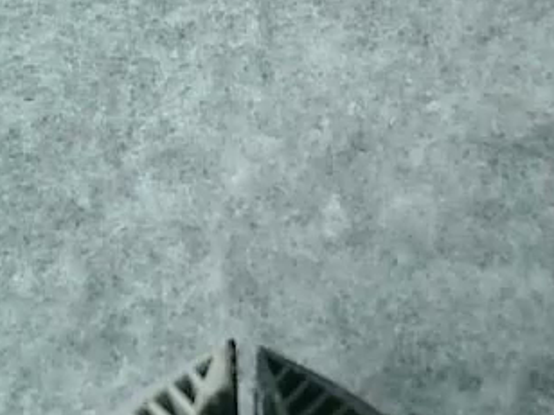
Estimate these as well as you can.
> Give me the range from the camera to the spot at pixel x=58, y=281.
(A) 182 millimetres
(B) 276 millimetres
(A) 182 millimetres
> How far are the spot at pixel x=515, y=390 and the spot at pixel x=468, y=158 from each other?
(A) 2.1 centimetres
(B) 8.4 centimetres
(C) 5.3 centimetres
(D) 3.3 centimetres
(C) 5.3 centimetres
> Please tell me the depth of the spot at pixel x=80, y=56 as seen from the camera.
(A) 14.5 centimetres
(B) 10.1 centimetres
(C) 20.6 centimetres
(C) 20.6 centimetres
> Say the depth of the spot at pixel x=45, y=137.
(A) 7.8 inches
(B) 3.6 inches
(A) 7.8 inches
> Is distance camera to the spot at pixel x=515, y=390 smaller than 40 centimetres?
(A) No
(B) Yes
(B) Yes
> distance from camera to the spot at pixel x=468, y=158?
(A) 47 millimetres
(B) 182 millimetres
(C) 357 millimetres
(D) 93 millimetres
(B) 182 millimetres
